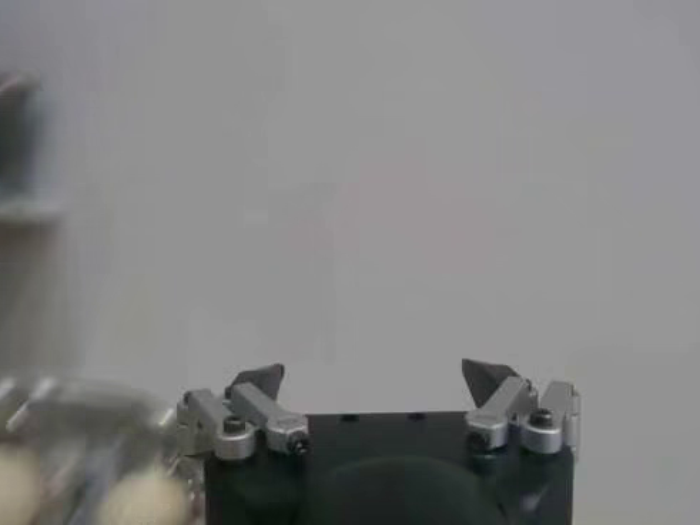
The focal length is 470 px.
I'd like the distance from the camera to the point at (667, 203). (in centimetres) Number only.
38.0
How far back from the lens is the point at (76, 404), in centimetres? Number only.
46.9
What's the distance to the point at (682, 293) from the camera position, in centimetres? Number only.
37.0
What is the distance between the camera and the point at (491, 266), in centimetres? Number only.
46.1
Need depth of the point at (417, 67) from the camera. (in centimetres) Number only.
52.3
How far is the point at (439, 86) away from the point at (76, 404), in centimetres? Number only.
49.8
